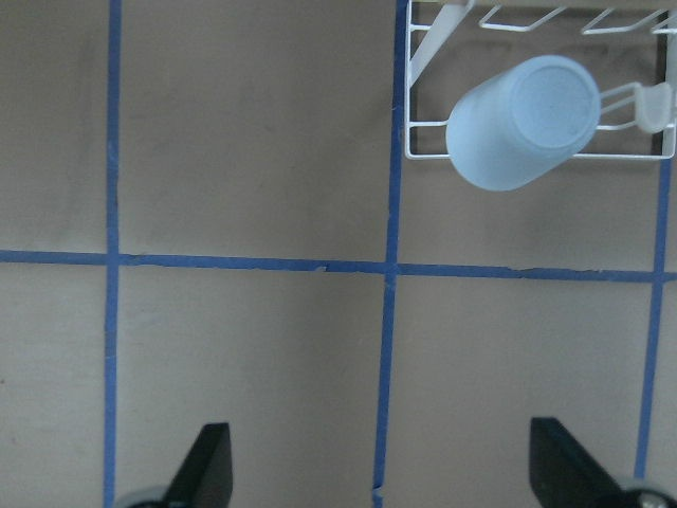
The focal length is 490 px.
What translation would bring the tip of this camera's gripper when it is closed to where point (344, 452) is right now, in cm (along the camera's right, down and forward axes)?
(-0.9, 12.0, 28.0)

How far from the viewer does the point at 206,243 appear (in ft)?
1.385

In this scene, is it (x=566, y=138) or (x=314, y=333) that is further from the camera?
(x=314, y=333)

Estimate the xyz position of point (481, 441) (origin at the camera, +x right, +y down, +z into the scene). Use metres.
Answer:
(0.127, 0.169, 0.444)

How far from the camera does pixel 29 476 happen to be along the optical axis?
17.01 inches

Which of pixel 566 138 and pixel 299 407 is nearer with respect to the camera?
pixel 566 138

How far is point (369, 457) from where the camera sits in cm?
44.1

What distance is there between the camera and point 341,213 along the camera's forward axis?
0.424m

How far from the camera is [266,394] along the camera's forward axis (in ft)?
1.423

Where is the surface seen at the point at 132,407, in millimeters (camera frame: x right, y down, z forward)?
(-182, 135, 431)

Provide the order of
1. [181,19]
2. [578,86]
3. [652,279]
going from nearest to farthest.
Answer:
[578,86] < [181,19] < [652,279]

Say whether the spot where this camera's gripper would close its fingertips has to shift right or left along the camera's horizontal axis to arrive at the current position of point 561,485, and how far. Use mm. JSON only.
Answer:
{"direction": "right", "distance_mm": 44}

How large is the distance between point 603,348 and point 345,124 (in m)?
0.304

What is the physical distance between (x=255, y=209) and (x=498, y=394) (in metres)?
0.271

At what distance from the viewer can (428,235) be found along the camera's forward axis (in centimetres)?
42.8

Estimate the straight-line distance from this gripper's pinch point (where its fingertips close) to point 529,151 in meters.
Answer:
0.180

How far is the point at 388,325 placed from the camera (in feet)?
1.420

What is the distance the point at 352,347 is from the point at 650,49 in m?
0.364

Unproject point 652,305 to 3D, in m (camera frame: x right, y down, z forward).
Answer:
(0.279, 0.046, 0.439)

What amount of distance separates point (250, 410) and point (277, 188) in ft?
0.642

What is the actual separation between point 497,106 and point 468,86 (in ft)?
0.532

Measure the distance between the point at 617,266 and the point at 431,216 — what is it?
173 mm

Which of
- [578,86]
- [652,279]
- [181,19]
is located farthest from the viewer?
[652,279]

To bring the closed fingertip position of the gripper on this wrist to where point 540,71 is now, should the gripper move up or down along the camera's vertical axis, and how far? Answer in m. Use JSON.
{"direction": "up", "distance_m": 0.155}

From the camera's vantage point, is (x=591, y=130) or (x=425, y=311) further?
(x=425, y=311)

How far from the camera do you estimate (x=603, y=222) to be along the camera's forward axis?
43.2cm

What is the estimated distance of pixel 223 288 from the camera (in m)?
0.426
